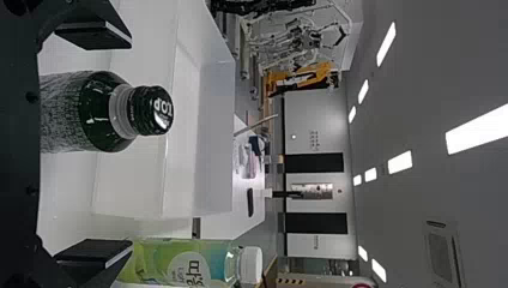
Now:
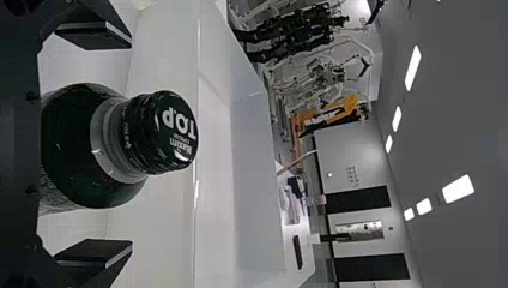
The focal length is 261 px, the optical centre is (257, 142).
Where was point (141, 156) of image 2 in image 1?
[140, 125]
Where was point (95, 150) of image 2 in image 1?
[111, 118]
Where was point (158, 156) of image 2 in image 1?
[150, 126]
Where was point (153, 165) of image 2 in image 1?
[146, 131]
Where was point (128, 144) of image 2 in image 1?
[133, 118]
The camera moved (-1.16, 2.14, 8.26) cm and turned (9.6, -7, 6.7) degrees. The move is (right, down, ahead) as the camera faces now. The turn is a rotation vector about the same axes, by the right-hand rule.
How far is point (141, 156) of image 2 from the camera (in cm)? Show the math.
In image 1: (140, 125)
Lens distortion: small
Corrected for the turn = (140, 125) rotated by (-9.6, 7, -6.7) degrees = (177, 180)
Disparity in x = 177 − 141 = 36 px
Pixels from centre = 177 − 257 = -80 px
Depth = (focal length × move right − pixels from centre × move ahead) / disparity = (261 × (-1.16) − (-80) × 8.26) / 36 = (-302.76 − (-660.8)) / 36 = 358.04 / 36 = 9.9 cm
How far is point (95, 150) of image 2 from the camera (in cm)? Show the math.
In image 1: (111, 118)
Lens distortion: small
Corrected for the turn = (111, 118) rotated by (-9.6, 7, -6.7) degrees = (151, 176)
Disparity in x = 151 − 95 = 56 px
Pixels from centre = 151 − 257 = -106 px
Depth = (focal length × move right − pixels from centre × move ahead) / disparity = (261 × (-1.16) − (-106) × 8.26) / 56 = (-302.76 − (-875.56)) / 56 = 572.8 / 56 = 10.2 cm
